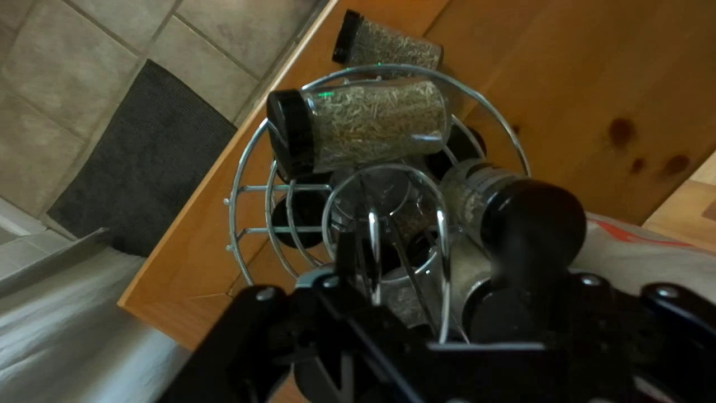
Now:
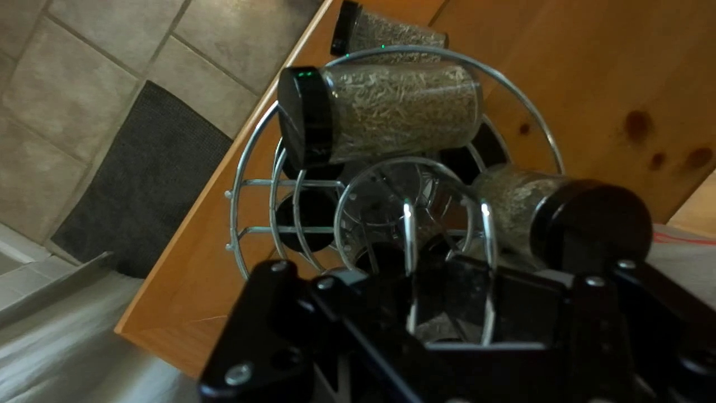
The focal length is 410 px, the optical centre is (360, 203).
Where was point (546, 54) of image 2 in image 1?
[539, 59]
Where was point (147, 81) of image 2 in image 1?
[148, 60]
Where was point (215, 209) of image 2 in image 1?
[215, 194]
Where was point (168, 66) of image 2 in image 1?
[169, 45]
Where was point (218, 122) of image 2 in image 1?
[217, 104]
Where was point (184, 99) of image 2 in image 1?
[184, 79]
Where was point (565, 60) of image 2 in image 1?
[556, 66]
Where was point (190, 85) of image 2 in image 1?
[191, 66]
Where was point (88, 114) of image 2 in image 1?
[87, 90]
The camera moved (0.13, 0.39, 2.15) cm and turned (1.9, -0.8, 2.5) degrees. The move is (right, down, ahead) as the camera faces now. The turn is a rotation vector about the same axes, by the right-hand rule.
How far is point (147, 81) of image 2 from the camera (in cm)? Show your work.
Match in image 1: (148, 60)
Lens distortion: small
Without the rotation = (148, 60) rotated by (-1.9, 0.8, -2.5) degrees = (152, 85)
Shift in x = 152 - 147 = 5 px, too small to triangulate
Depth: about 118.9 cm
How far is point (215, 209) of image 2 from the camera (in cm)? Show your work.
Match in image 1: (215, 194)
Lens distortion: small
Without the rotation = (215, 194) rotated by (-1.9, 0.8, -2.5) degrees = (221, 214)
Shift in x = 221 - 215 = 6 px, too small to triangulate
Depth: about 38.4 cm
